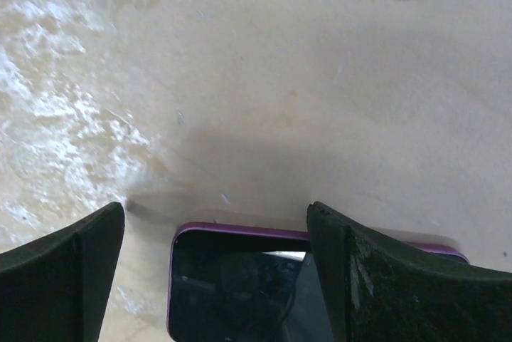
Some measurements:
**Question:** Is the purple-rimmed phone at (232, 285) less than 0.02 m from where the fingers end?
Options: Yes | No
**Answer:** No

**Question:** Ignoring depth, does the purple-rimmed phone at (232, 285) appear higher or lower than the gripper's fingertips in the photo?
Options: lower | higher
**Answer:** lower

